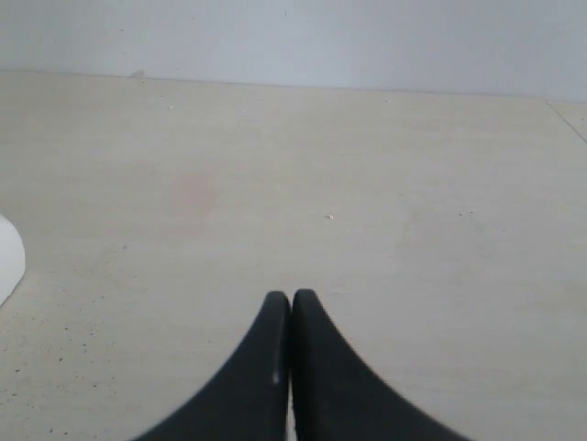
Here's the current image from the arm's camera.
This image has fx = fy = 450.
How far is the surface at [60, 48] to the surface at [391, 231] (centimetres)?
53.2

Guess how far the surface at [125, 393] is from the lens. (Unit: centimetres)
28.3

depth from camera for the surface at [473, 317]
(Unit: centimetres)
34.1

